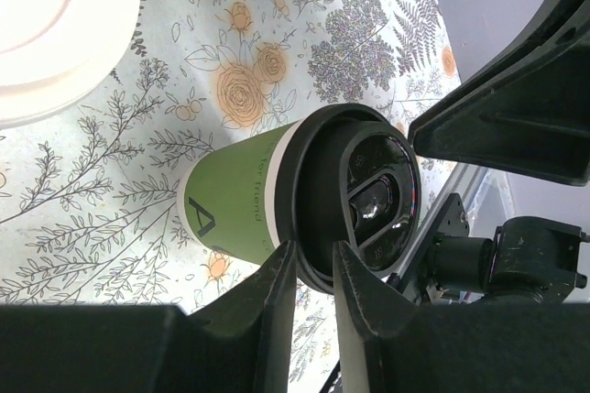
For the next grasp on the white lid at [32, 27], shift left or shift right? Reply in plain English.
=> Aligning the TCP with the white lid at [32, 27] requires a shift to the left.
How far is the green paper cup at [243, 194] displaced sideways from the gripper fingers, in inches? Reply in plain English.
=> Lining my fingers up with the green paper cup at [243, 194] takes a sideways move of 1.3 in to the left.
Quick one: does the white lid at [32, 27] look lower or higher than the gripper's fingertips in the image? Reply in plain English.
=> In the image, the white lid at [32, 27] appears higher than the gripper's fingertips.
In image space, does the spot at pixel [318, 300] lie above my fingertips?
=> No.
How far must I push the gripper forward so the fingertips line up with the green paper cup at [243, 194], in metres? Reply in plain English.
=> Along the gripper's pointing direction, the green paper cup at [243, 194] lies ahead of the fingertips by 0.029 m.
